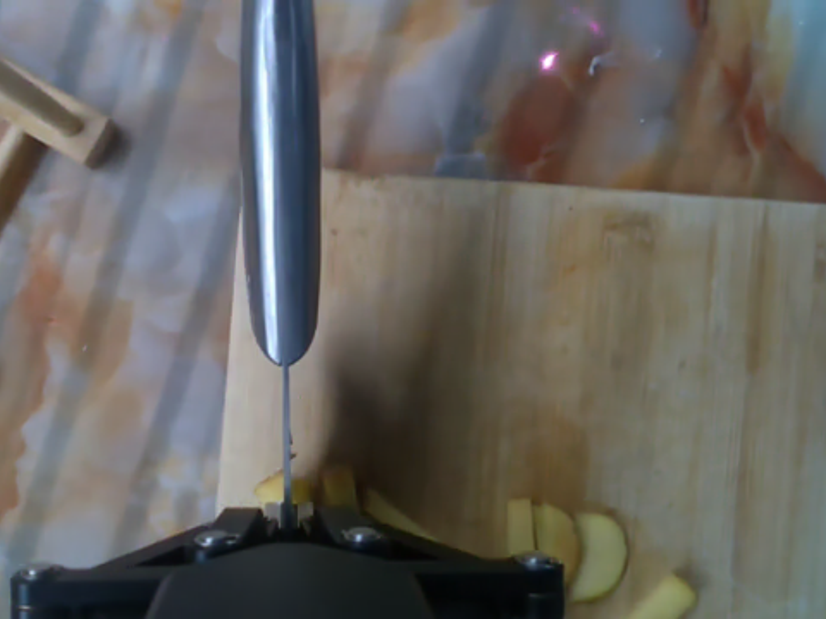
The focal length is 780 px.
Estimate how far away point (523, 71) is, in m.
0.313
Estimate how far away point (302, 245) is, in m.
0.151
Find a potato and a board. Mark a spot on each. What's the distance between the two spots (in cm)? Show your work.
Potato: pixel (601, 535), depth ≈ 29.6 cm
Board: pixel (575, 355), depth ≈ 29.7 cm
Offset in the image plane ≈ 6.9 cm
Depth offset = 29.7 − 29.6 = 0.1 cm
Straight-line distance = √(offset in the image plane² + depth offset²) = √(6.9² + 0.1²) = 6.9 cm
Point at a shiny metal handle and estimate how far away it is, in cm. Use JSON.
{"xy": [281, 104], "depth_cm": 14.4}
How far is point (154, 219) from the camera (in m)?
0.318
